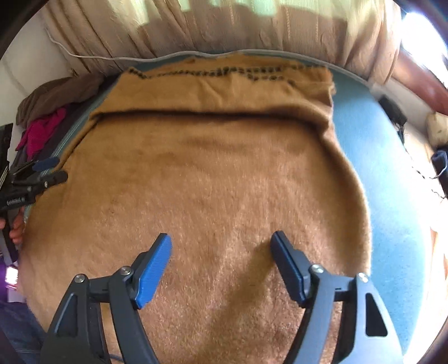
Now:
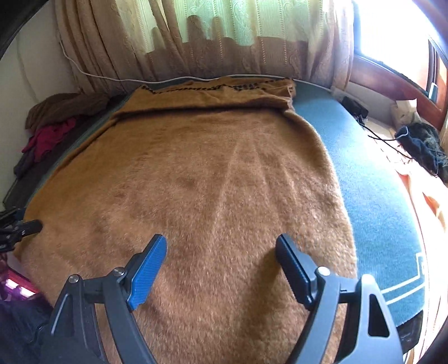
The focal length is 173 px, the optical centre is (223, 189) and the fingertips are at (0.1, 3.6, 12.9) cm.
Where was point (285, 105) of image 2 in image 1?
[325, 122]
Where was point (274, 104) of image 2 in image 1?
[308, 118]
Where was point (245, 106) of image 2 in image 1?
[263, 114]
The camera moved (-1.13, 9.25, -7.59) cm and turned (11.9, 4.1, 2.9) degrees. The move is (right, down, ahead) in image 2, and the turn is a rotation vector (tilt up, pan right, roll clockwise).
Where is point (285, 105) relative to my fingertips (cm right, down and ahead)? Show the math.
Match in image 1: (325, 122)
Lens distortion: too large to triangulate
Depth by eye ≈ 23.5 cm
Right of the camera ≈ 9.8 cm
Down from the camera ≈ -13.3 cm
Offset = (right, down, depth) − fingertips = (9.8, -13.3, 23.5) − (0.1, 3.6, 12.9) = (9.7, -16.9, 10.6) cm
Is that point where the fingertips would close? no
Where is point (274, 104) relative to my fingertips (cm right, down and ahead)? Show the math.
Match in image 1: (308, 118)
Lens distortion: too large to triangulate
Depth by eye ≈ 24.5 cm
Right of the camera ≈ 8.3 cm
Down from the camera ≈ -13.8 cm
Offset = (right, down, depth) − fingertips = (8.3, -13.8, 24.5) − (0.1, 3.6, 12.9) = (8.2, -17.4, 11.6) cm
Is that point where the fingertips would close? no
